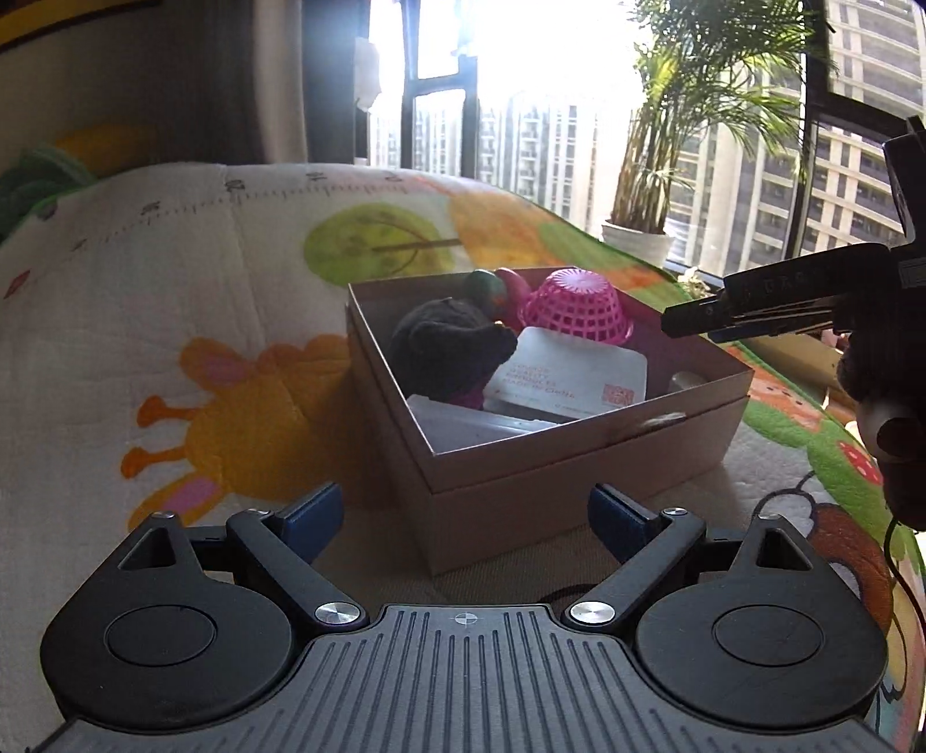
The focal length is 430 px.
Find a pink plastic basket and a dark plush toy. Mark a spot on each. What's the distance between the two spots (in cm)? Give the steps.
Pink plastic basket: at (573, 302), depth ≈ 27.0 cm
Dark plush toy: at (445, 346), depth ≈ 21.3 cm
Difference across the image ≈ 8.7 cm
Depth difference = 27.0 - 21.3 = 5.7 cm
Straight-line distance = √(difference across the image² + depth difference²) = √(8.7² + 5.7²) = 10.4 cm
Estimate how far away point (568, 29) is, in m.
1.692
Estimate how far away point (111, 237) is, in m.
0.309
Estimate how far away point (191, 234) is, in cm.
33.7
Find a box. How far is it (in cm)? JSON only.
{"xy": [487, 500], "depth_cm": 16.0}
